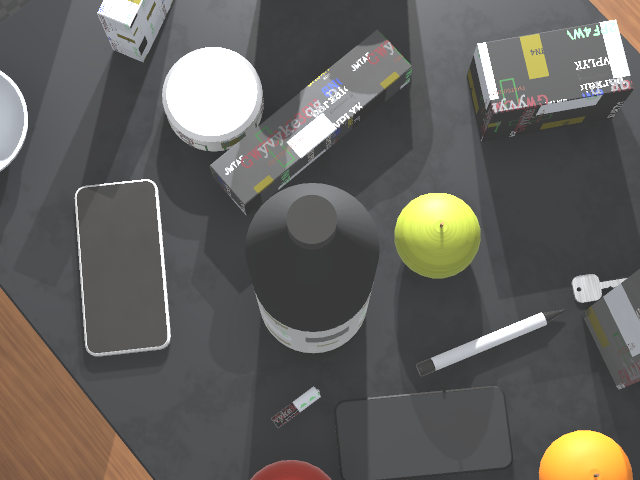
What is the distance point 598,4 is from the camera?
1.921m

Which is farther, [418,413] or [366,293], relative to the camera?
[418,413]

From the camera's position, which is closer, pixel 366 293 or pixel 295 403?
pixel 366 293

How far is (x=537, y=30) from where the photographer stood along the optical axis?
1077 mm

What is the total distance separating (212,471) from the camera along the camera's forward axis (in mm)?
991

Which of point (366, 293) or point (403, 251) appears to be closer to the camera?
point (366, 293)

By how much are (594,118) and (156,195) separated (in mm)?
382

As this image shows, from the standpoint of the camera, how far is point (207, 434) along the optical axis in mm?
998

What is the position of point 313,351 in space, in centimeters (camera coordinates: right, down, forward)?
(-0.5, 8.8, 96.2)

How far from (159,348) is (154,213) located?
11.5 cm

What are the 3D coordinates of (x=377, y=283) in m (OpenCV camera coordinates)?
(0.049, 0.037, 1.026)

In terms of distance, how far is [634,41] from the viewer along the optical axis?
1.908m

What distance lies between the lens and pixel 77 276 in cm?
102.7

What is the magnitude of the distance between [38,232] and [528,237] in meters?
0.417

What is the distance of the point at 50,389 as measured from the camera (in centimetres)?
178.6

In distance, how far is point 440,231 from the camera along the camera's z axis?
969 mm

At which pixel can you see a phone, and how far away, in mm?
(122, 268), 1020 mm

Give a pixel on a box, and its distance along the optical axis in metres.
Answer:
[311, 122], 1.018 metres

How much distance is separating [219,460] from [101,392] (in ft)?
0.371
